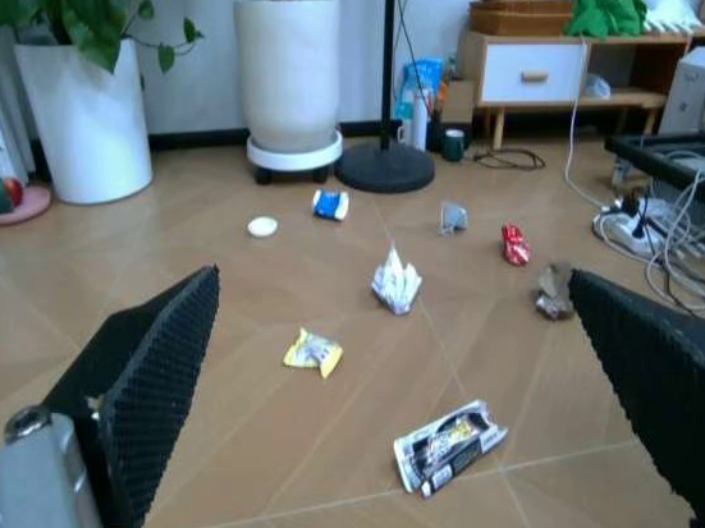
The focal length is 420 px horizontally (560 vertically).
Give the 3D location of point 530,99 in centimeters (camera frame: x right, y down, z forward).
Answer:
(81.2, -56.5, 187.0)

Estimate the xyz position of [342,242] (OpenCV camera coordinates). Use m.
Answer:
(-0.032, -0.052, 1.295)

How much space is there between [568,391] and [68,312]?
1.183 m

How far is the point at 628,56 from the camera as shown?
2.177 m

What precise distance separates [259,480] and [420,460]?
0.273 m

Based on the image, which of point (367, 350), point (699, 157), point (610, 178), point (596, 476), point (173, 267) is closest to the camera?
point (596, 476)

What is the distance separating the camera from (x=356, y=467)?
70.4 centimetres

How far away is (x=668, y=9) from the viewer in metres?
1.982

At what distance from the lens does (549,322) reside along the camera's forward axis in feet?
3.291

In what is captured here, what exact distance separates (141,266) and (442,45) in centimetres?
159.3

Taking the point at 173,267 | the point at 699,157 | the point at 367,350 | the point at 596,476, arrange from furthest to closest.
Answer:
the point at 699,157
the point at 173,267
the point at 367,350
the point at 596,476

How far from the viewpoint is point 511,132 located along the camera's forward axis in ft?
7.091

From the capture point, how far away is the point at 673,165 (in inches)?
53.22

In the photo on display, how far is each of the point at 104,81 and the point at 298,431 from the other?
1.206 meters

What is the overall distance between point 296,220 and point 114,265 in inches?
22.09

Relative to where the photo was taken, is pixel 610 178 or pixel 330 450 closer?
pixel 330 450

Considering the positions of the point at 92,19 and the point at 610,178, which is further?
the point at 610,178

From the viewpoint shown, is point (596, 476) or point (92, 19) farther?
point (92, 19)

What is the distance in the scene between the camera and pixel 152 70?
1.854 meters

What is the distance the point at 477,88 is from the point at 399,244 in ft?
2.894

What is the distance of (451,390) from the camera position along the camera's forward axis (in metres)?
0.836

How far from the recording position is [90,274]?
1.148m

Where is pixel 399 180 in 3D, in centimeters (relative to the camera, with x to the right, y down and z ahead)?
(18.1, -23.8, 156.8)
